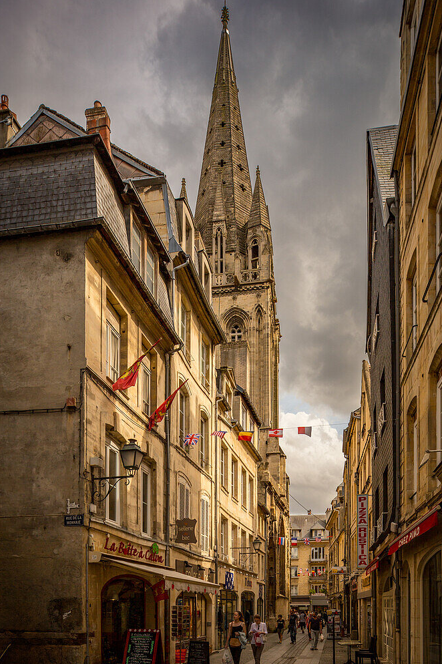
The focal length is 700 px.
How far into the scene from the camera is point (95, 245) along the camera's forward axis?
1517 cm

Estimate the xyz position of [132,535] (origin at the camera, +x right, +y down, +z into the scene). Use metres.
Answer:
(-2.08, 4.78, 16.50)

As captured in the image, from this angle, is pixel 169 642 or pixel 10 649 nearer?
pixel 10 649

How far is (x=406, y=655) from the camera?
14914mm

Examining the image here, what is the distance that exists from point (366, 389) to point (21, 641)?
24437 mm

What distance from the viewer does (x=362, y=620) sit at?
30.0 meters

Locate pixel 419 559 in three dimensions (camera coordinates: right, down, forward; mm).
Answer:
(3653, 4181, 12890)

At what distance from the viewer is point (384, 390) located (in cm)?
2074

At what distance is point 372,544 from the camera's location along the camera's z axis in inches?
942

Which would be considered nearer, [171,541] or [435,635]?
[435,635]

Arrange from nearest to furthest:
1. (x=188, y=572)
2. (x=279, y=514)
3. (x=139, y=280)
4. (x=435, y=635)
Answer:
(x=435, y=635) → (x=139, y=280) → (x=188, y=572) → (x=279, y=514)

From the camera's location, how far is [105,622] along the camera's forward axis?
48.3ft

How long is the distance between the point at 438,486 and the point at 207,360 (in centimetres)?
1715

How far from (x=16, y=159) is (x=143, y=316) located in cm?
512

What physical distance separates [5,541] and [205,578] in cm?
1394

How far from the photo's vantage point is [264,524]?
51483mm

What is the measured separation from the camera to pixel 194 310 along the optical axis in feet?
84.2

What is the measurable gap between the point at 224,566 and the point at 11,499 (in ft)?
61.7

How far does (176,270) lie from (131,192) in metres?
5.22

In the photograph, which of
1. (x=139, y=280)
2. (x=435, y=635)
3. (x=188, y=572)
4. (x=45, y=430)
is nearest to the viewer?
(x=435, y=635)

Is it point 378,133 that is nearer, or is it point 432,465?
point 432,465

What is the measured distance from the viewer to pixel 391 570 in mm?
17089

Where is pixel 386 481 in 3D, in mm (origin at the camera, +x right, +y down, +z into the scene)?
(4653, 4204, 19694)
